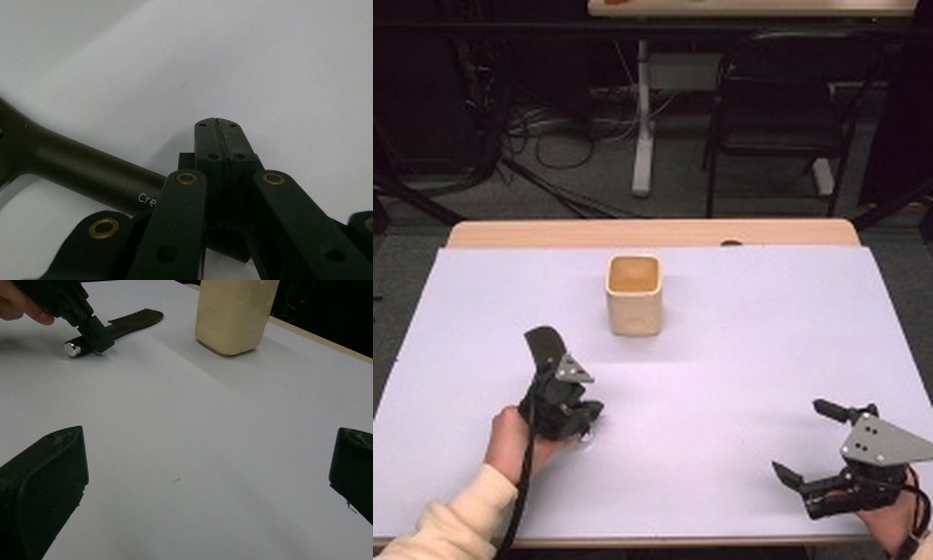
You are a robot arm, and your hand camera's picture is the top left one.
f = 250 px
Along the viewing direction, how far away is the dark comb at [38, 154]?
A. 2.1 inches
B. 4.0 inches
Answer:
B
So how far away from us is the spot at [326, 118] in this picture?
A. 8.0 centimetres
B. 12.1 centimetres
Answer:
B
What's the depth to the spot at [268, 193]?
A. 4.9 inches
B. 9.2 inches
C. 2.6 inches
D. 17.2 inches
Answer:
C
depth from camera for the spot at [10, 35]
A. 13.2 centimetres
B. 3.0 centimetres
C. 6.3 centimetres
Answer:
A
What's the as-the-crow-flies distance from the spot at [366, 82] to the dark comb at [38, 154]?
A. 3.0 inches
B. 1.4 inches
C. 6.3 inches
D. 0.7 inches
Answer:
C
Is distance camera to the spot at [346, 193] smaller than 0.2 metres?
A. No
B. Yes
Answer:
B
